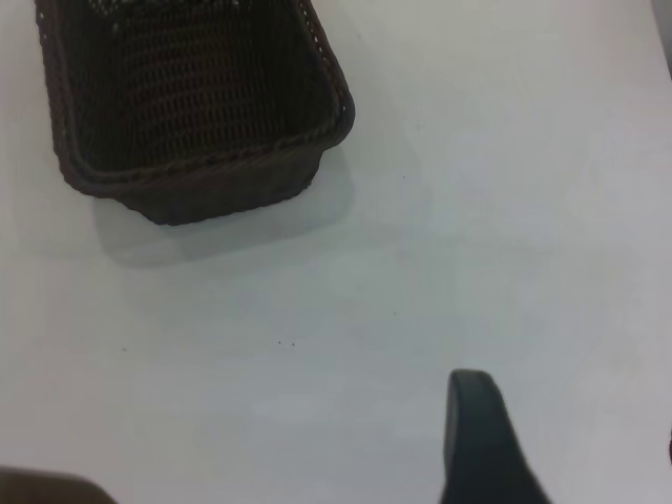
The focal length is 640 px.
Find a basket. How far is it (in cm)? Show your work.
Location: (210, 173)
Edge pixels: (49, 112), (354, 112)
Span in the image = 354 - 49 = 305 px
Physical span ~ 19.8 cm
Depth = focal length * physical span / span in the image = 640 * 19.8 / 305 = 41.5 cm
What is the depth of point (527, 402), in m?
0.44
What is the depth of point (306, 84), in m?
0.48
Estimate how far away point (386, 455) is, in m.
0.42
